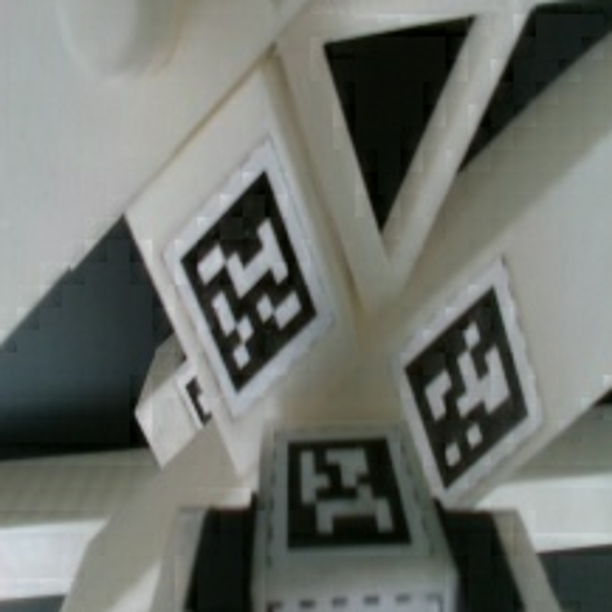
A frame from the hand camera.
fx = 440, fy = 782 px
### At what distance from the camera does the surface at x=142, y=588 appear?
Depth: 0.12 meters.

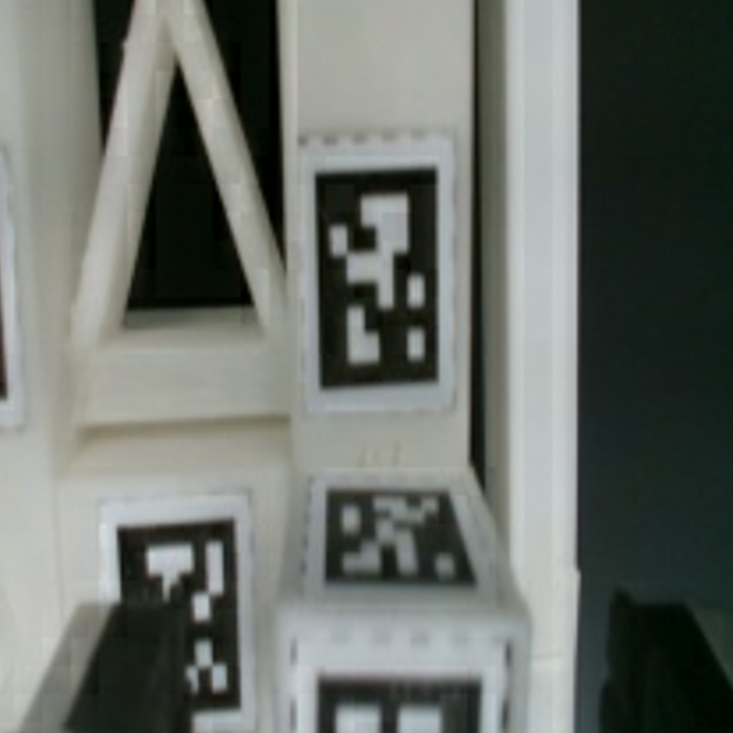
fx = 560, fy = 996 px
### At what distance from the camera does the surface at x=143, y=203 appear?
Depth: 0.10 meters.

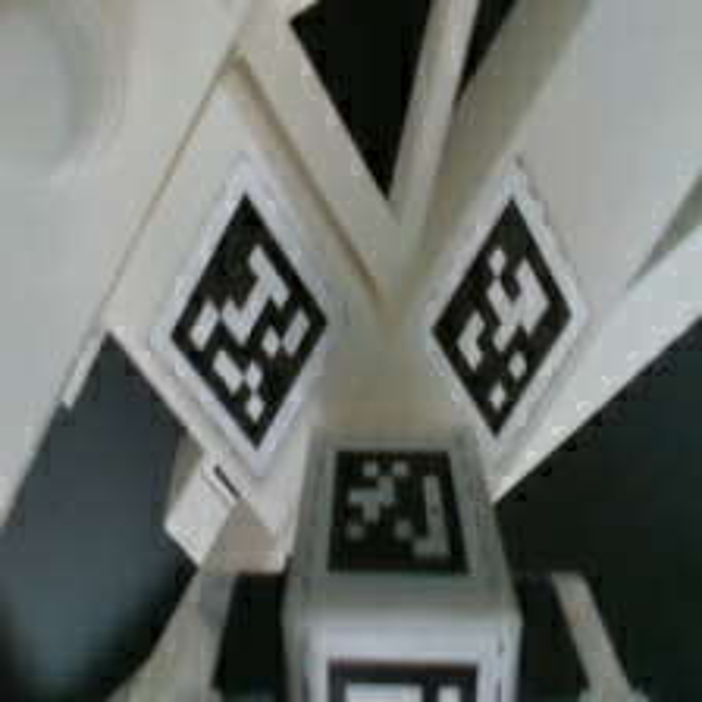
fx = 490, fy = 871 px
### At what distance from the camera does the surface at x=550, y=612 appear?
Depth: 0.07 meters.

